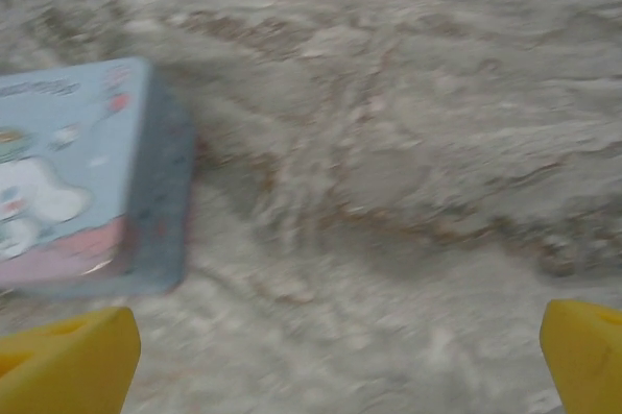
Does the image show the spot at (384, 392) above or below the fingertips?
The spot at (384, 392) appears below the fingertips in the image.
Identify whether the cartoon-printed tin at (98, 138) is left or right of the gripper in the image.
Easy: left.
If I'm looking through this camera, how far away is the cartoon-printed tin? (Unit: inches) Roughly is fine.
Estimated at 8 inches.
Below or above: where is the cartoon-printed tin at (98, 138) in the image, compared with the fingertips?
In the image, the cartoon-printed tin at (98, 138) is above the fingertips.
